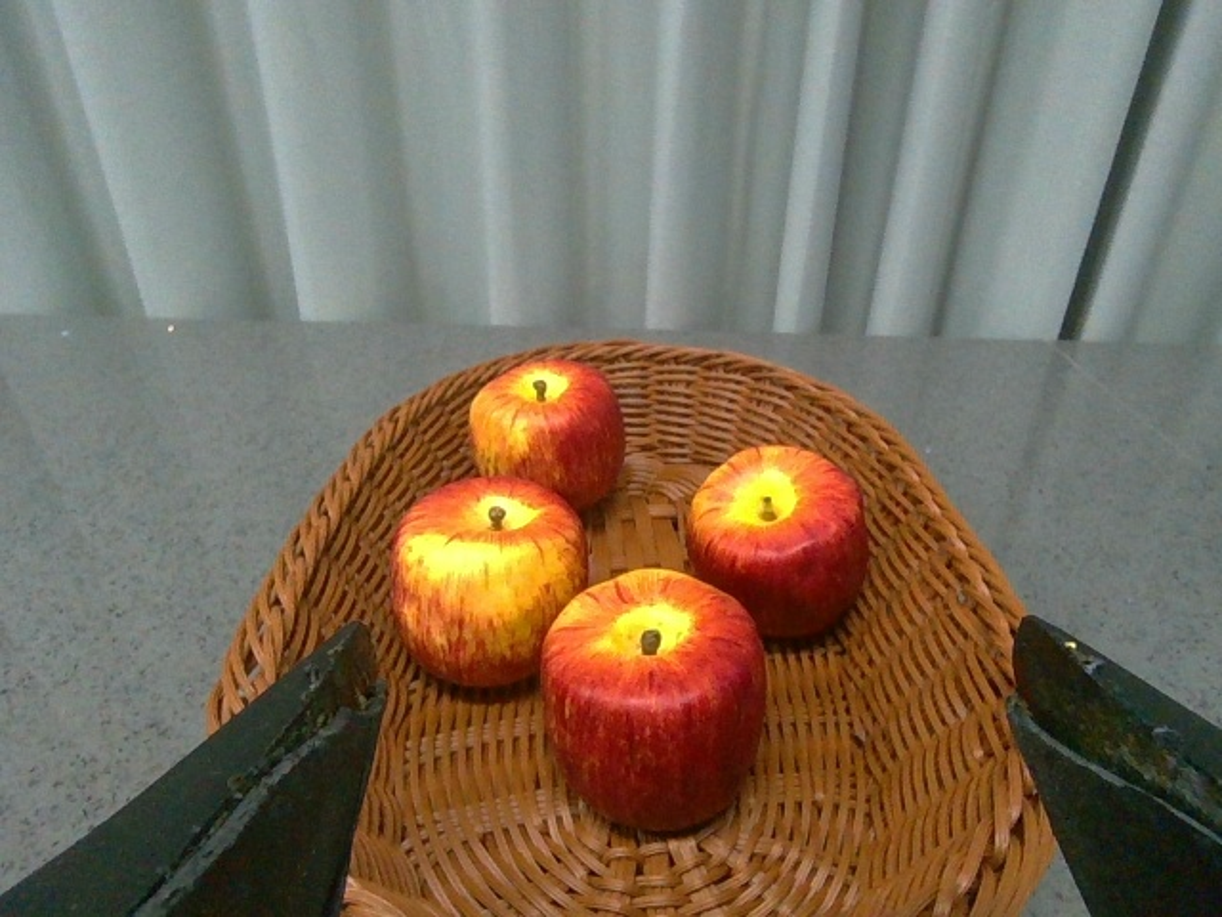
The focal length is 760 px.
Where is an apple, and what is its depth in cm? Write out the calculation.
Position in the image: (652, 669)
Endpoints: (653, 570), (653, 830)
Size in pixels = 830 - 570 = 260 px
Actual size ≈ 7.4 cm
Depth = focal length · actual size / size in pixels = 760 · 7.4 / 260 = 21.6 cm
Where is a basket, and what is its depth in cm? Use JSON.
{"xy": [888, 801], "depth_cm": 22.8}
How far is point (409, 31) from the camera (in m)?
0.570
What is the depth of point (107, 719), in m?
0.277
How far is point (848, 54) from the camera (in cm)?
53.7
